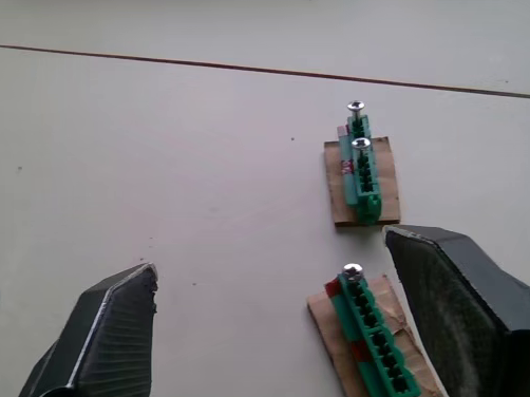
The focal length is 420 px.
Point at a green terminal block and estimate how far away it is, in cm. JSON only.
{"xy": [392, 385], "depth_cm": 12.0}
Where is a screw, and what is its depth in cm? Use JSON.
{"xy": [354, 270], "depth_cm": 13.8}
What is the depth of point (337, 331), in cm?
14.3
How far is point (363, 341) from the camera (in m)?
0.129
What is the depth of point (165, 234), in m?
0.181
